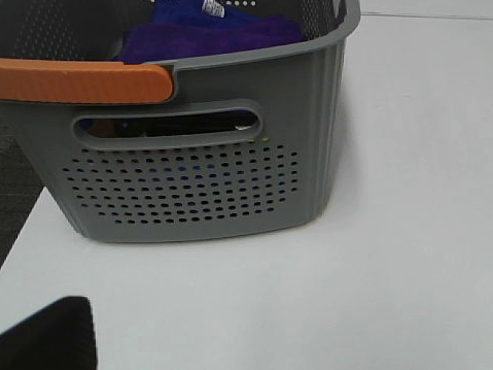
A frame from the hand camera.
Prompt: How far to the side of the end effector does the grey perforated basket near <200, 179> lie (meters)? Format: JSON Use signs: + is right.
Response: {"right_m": -0.071}

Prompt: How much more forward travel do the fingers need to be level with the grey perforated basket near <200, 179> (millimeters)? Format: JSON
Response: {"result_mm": 255}

